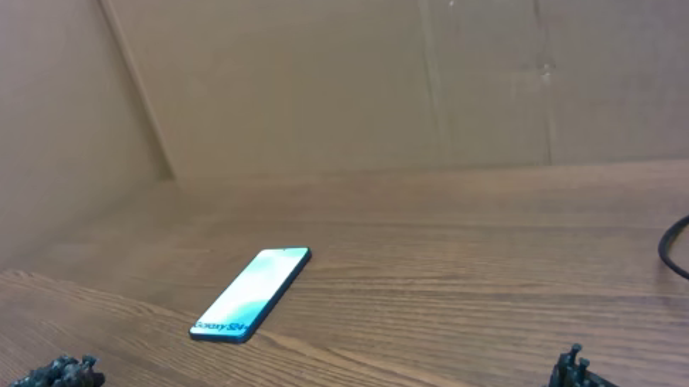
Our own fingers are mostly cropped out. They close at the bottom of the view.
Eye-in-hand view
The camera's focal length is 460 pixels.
How much farther forward along the gripper's axis is the phone at (230, 322) than the fingertips?

0.302 m or so.

is the gripper right of the phone at (230, 322)

yes

